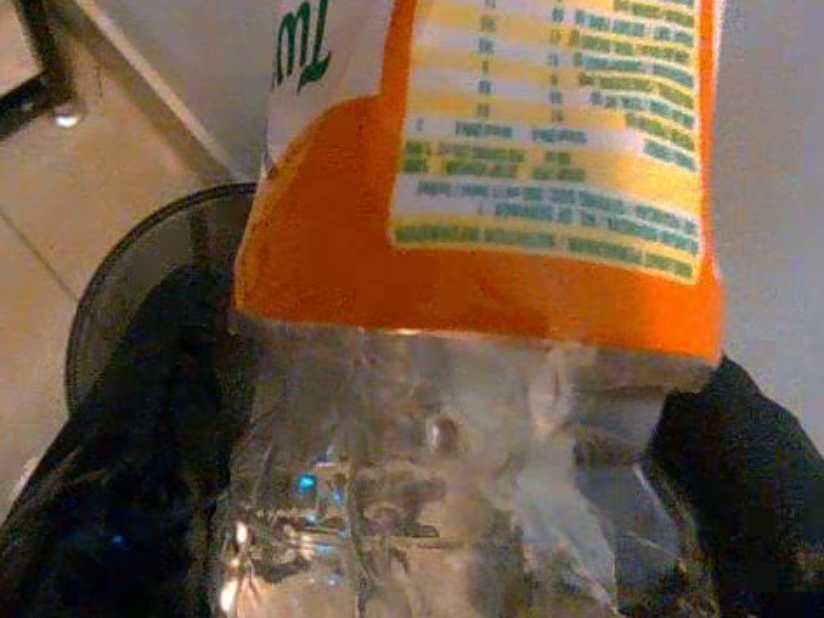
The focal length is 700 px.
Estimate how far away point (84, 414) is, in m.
0.066
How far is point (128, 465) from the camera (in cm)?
6.1
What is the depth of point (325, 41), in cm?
6.9
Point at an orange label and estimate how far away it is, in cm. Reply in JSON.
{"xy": [493, 144], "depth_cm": 5.9}
